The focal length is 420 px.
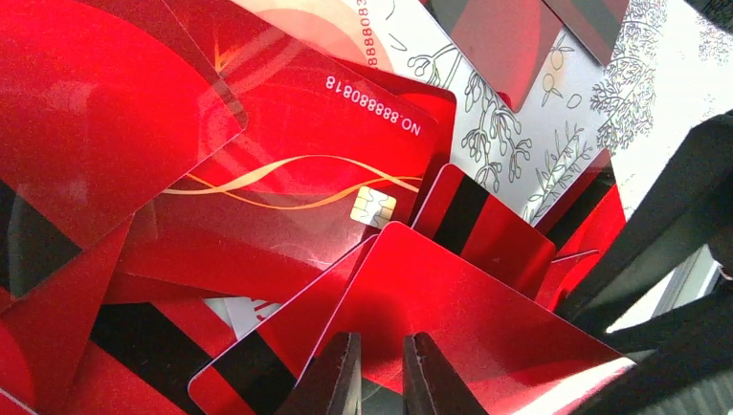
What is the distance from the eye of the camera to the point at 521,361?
10.7 cm

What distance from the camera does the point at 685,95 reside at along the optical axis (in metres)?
0.191

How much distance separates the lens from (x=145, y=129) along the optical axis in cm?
7.2

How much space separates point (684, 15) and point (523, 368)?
0.179m

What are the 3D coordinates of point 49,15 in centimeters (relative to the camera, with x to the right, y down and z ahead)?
(-4.8, -2.9, 6.2)

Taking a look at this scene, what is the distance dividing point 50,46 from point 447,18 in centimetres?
8.7

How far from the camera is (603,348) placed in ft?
0.349

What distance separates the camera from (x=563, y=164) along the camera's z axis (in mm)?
145

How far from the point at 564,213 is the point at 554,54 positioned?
0.056 meters

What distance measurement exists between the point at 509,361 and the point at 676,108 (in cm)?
15.9

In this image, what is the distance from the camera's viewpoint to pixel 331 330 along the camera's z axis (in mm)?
96

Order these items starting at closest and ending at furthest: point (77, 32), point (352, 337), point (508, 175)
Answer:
1. point (77, 32)
2. point (352, 337)
3. point (508, 175)

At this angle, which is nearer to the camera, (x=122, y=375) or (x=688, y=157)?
(x=122, y=375)

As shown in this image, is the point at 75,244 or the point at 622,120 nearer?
the point at 75,244

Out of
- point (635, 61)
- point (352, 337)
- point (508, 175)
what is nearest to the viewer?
point (352, 337)

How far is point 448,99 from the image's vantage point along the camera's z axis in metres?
0.110

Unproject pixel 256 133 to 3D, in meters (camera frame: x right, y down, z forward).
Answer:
(-0.022, -0.015, 0.083)

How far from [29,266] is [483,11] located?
0.119m

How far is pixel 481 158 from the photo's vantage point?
123mm

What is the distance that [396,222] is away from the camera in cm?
9.7

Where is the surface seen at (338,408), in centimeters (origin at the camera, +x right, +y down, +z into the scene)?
(-0.4, 3.1, 6.4)

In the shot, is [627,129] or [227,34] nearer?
[227,34]
